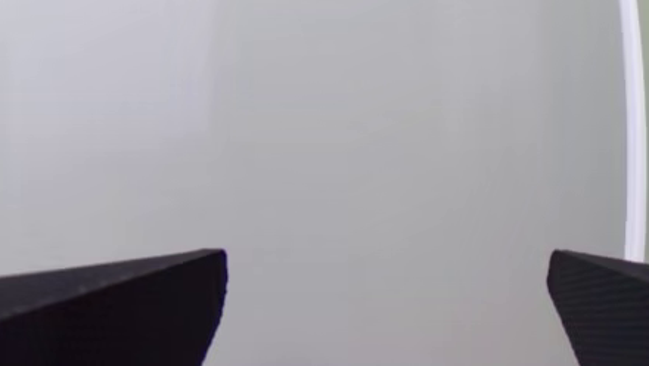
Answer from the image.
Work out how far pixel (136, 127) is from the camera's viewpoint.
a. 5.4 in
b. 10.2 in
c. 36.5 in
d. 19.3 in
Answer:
d
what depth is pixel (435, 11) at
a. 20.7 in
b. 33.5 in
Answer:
a
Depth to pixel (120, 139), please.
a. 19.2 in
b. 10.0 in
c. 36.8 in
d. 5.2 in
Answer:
a
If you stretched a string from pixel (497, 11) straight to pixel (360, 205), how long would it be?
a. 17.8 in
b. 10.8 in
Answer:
b
